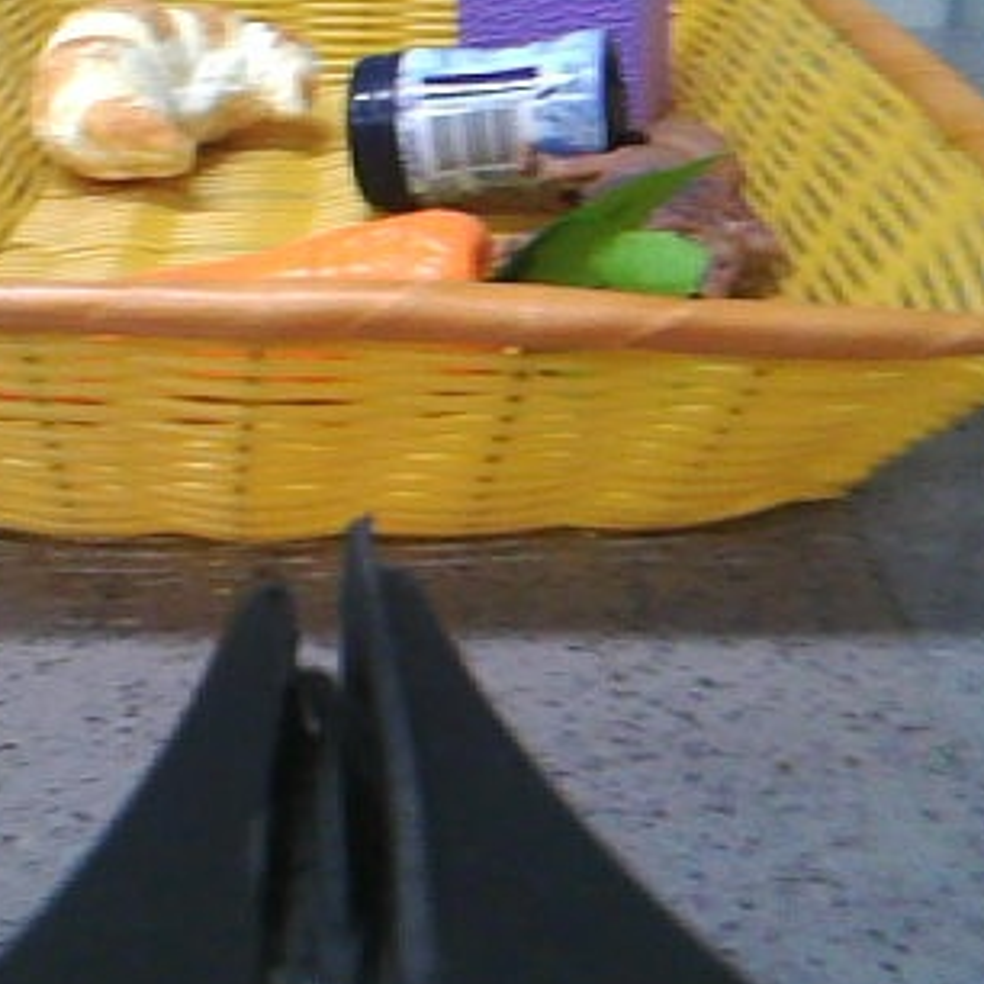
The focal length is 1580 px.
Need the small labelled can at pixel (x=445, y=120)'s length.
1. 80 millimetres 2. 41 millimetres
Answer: 1
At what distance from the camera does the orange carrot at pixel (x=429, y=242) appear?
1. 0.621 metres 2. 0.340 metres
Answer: 2
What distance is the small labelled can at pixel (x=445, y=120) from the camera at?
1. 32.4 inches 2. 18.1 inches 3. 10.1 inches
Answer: 2
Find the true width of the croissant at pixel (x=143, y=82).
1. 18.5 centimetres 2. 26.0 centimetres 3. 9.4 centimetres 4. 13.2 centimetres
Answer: 3
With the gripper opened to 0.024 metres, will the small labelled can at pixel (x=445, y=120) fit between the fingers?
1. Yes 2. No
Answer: 2
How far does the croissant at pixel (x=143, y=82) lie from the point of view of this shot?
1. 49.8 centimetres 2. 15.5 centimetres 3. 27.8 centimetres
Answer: 1
